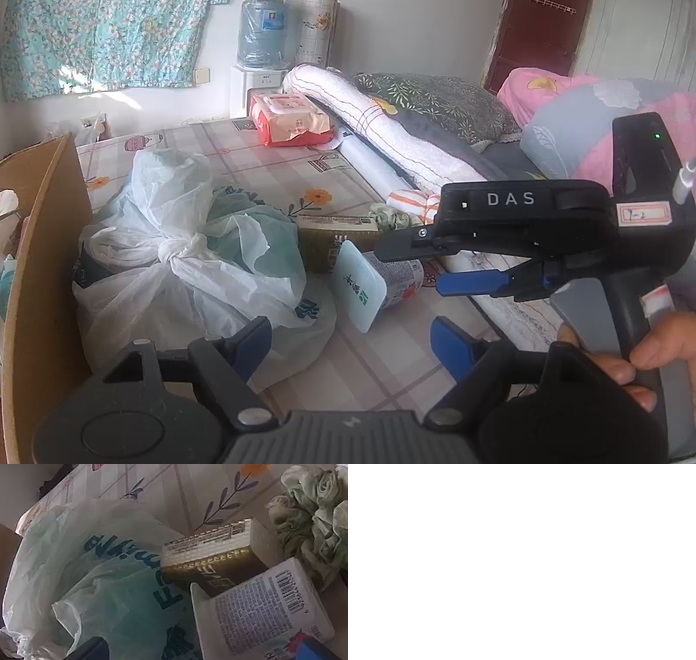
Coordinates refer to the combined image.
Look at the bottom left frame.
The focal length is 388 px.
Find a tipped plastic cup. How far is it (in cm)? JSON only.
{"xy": [263, 616], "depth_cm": 19.2}
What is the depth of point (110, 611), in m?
0.241
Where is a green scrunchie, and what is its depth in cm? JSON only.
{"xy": [325, 518], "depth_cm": 21.1}
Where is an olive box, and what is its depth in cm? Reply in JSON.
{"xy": [216, 554], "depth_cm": 23.1}
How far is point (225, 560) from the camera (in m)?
0.227
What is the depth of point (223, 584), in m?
0.251
